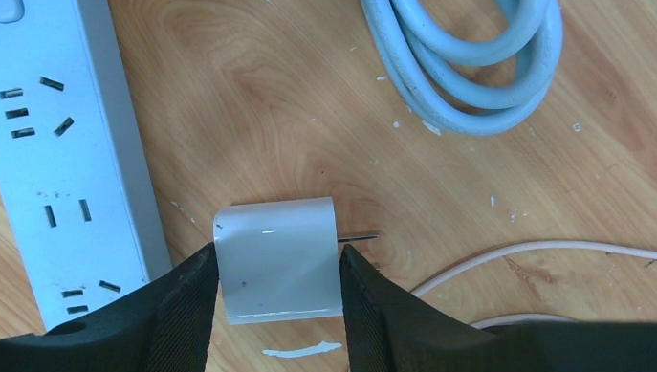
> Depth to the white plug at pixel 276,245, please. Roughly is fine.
14 centimeters
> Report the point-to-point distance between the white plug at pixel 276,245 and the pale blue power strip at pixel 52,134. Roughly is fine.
8 centimeters
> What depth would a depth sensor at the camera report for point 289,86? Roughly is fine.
15 centimeters
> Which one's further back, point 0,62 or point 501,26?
Point 501,26
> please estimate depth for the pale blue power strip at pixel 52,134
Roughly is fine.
13 centimeters
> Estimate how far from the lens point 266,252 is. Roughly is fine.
14 centimeters
